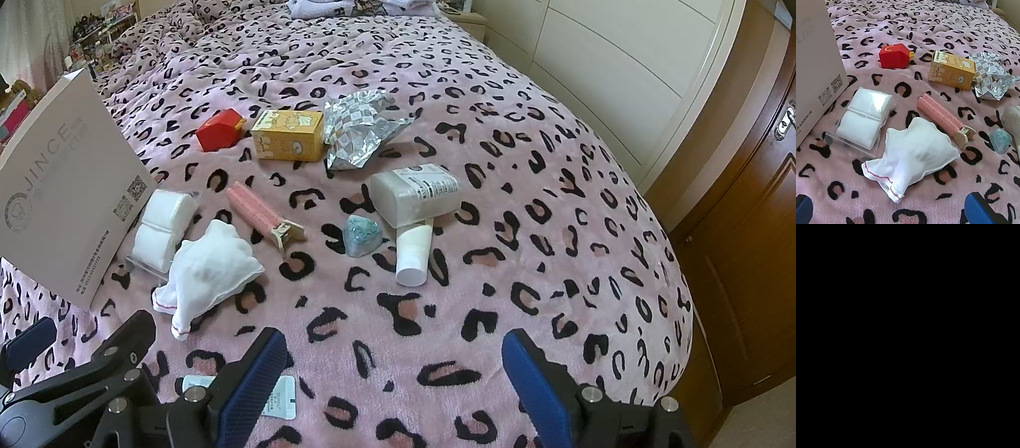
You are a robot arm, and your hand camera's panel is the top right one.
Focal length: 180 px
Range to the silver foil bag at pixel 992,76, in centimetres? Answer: About 33.0 cm.
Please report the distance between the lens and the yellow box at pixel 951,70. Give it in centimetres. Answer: About 32.1 cm.
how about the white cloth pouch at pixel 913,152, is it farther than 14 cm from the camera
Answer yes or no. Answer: Yes.
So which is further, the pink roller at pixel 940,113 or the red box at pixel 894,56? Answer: The red box.
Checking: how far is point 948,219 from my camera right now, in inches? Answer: About 8.0 in.
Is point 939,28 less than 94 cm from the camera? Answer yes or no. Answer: Yes.
